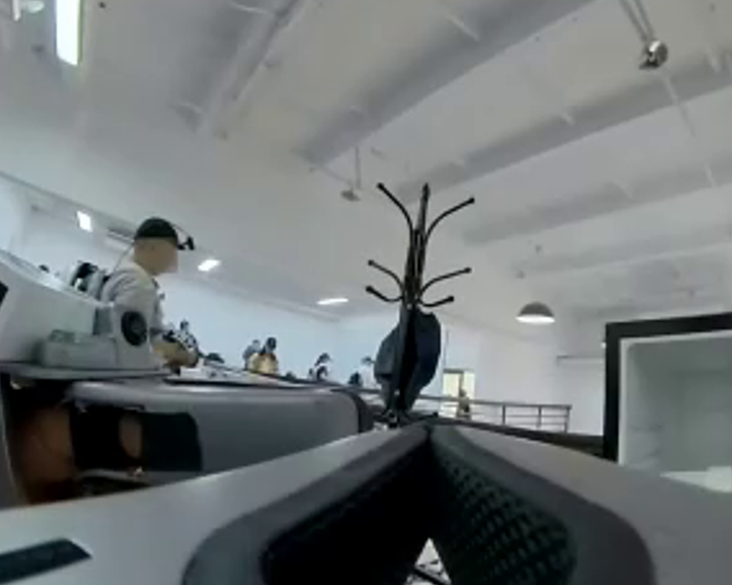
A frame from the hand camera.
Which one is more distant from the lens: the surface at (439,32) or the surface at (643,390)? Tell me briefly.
The surface at (439,32) sits farther back.
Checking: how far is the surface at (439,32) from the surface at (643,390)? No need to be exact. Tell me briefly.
Looks like 341 centimeters.
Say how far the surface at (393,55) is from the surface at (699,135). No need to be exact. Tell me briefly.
Best guess: 346 centimeters.
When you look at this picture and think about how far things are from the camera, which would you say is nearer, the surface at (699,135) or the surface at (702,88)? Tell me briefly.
The surface at (702,88) is nearer.
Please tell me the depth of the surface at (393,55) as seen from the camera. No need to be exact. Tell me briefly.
It's roughly 326 centimeters from the lens.
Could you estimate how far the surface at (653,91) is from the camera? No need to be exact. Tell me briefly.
285 centimeters.
